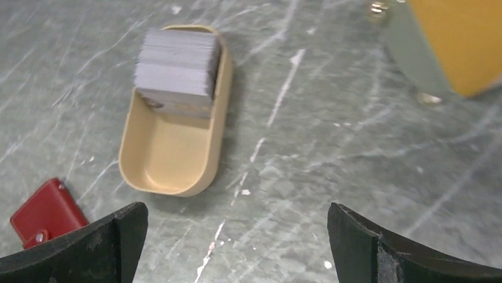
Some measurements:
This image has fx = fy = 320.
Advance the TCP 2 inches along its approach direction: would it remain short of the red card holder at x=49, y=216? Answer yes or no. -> yes
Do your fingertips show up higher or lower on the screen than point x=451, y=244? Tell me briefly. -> In the photo, the fingertips appear higher than point x=451, y=244.
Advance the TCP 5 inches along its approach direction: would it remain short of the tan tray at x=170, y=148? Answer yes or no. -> yes
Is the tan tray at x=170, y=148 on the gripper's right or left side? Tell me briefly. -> Confirmed: left.
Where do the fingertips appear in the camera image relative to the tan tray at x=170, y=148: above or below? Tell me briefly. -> The fingertips appear below the tan tray at x=170, y=148 in the camera image.
